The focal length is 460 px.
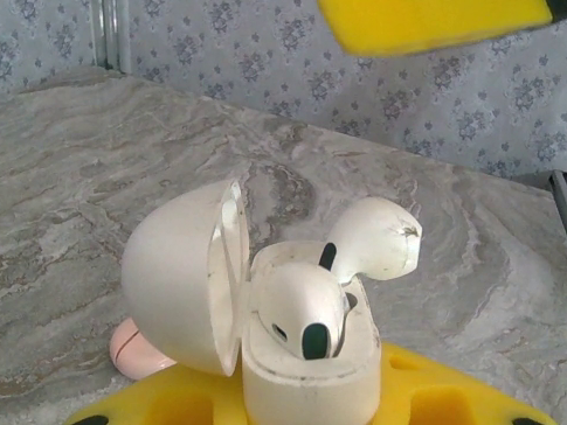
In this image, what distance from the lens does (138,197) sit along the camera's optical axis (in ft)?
1.488

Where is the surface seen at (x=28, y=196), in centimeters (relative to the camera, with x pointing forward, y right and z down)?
(42.9, -23.7, -1.5)

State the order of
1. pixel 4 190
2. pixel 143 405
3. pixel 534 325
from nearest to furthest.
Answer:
pixel 143 405 < pixel 534 325 < pixel 4 190

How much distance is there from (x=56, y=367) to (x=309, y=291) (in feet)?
0.968

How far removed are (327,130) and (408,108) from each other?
12.3 cm

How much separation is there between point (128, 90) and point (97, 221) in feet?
0.957

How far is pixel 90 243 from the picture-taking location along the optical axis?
1.293 feet

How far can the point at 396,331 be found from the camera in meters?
0.367

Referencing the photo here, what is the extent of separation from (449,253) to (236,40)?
1.455 feet

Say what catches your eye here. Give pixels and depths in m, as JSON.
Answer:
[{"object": "open charging case", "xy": [302, 410], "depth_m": 0.056}]

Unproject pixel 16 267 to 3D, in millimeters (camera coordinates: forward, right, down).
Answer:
(359, -207, 43)

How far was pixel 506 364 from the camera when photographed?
0.357 metres

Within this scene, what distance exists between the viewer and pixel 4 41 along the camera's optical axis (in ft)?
1.859

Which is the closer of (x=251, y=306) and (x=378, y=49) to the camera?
(x=251, y=306)

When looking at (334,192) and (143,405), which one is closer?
(143,405)

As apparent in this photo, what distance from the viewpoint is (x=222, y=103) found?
2.154 feet

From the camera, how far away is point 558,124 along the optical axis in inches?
23.63

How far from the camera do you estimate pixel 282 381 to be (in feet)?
0.184
